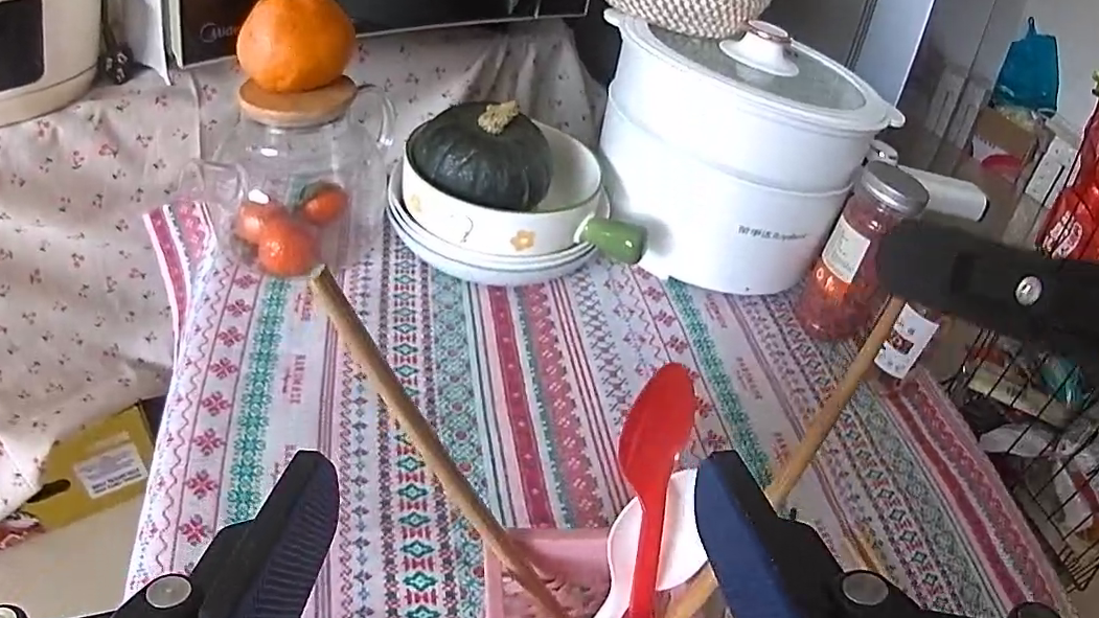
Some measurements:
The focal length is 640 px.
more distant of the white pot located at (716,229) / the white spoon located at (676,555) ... the white pot
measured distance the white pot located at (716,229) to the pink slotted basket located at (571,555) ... 31.5 cm
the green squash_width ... 10.5 cm
